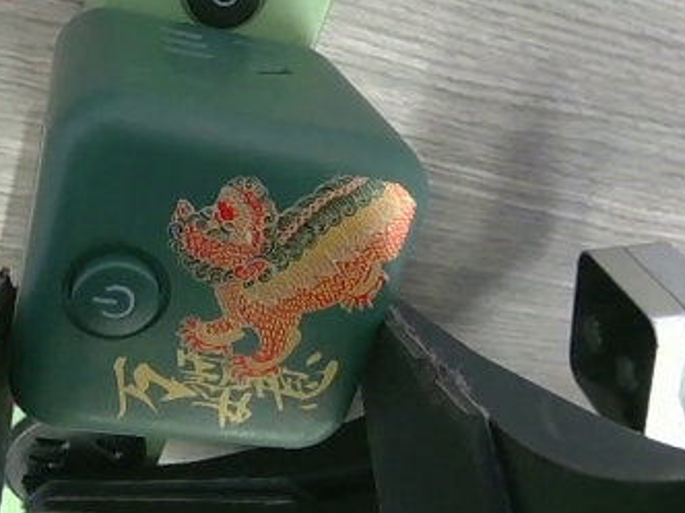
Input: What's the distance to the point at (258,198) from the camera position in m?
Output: Somewhere near 0.117 m.
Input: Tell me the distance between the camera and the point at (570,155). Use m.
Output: 0.255 m, roughly.
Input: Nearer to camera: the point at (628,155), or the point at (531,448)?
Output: Pretty sure it's the point at (531,448).
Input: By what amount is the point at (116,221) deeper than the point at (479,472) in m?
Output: That's about 0.022 m.
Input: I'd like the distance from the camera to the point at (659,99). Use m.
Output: Depth: 0.256 m.
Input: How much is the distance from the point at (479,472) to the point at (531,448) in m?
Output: Just about 0.013 m.
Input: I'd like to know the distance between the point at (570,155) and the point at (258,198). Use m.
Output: It's about 0.161 m.
